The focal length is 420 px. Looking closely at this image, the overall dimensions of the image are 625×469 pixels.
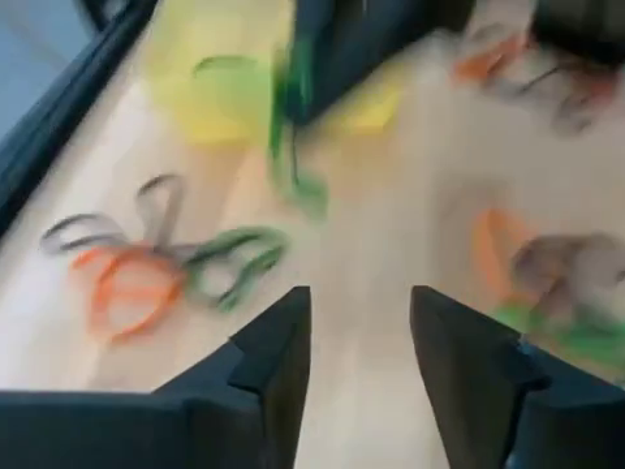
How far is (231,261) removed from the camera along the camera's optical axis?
0.273 metres

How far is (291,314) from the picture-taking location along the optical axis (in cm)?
8.7

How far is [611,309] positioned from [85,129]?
0.408 meters

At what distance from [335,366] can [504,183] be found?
16.7 centimetres

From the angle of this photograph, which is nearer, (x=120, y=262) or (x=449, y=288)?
(x=449, y=288)

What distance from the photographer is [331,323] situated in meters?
0.241

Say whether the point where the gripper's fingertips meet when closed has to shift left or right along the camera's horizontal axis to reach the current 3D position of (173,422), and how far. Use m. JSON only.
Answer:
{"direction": "left", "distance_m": 0.024}

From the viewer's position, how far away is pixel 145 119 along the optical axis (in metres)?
0.365

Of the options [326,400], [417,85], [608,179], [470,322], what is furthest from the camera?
[417,85]

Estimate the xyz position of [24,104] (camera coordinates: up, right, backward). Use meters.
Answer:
(0.575, -1.280, -1.895)

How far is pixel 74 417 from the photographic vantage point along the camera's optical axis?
0.114 feet

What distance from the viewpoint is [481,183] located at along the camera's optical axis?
0.927ft

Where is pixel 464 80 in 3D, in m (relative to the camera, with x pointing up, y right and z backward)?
(0.127, 0.125, -0.343)

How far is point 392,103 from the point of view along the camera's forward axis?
0.314 m

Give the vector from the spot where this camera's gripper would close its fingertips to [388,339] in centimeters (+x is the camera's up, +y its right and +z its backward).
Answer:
(-3.8, 2.9, -12.2)

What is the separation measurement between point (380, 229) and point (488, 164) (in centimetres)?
9.3

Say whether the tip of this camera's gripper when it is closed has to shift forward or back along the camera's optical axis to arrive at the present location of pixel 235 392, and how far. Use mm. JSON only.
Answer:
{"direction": "back", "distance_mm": 51}

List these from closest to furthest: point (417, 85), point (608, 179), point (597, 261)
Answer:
1. point (597, 261)
2. point (608, 179)
3. point (417, 85)

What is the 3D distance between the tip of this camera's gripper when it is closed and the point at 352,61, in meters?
0.077

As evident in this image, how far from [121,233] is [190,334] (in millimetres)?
98

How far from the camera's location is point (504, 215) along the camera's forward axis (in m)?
0.265

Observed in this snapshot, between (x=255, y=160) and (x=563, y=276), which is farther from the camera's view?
(x=255, y=160)

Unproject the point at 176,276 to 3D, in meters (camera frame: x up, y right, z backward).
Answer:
(-0.027, -0.086, -0.269)

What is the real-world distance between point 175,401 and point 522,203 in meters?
0.279

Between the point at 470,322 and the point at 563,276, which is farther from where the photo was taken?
the point at 563,276

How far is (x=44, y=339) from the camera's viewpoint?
0.845ft

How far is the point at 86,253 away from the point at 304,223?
0.490ft
